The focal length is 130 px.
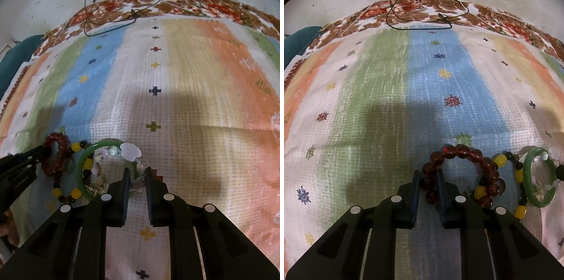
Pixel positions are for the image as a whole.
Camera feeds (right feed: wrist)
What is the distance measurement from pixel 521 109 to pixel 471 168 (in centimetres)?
12.5

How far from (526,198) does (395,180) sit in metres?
0.143

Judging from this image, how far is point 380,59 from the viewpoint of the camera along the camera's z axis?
0.665 feet

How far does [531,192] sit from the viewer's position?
0.093 metres

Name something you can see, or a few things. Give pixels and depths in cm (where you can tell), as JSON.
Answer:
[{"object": "yellow-and-dark bead bracelet", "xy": [499, 160]}, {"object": "striped woven cloth", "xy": [382, 107], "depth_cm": 15.4}, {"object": "black cord", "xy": [421, 24]}, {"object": "dark red bead bracelet", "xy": [459, 150]}, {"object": "floral bedspread", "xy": [501, 19]}, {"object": "green bangle", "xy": [528, 172]}]

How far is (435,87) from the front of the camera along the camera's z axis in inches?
6.64

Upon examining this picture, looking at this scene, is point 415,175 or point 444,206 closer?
point 444,206

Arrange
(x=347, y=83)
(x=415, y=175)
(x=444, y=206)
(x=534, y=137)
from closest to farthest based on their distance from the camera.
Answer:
(x=444, y=206)
(x=415, y=175)
(x=534, y=137)
(x=347, y=83)

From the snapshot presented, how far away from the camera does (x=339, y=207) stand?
3.98 inches

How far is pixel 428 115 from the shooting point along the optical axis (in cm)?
14.9

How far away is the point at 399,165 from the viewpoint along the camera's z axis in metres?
0.124

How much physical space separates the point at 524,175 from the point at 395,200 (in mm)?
124

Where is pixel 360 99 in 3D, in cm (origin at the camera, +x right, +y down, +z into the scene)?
(-8.7, -5.5, 16.1)

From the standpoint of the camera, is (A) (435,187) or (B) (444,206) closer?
(B) (444,206)

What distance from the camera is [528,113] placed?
0.149 meters

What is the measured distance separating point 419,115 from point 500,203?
0.428ft

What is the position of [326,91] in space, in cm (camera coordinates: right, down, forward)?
(-17.3, -8.5, 17.4)

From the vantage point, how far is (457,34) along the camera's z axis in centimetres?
26.6
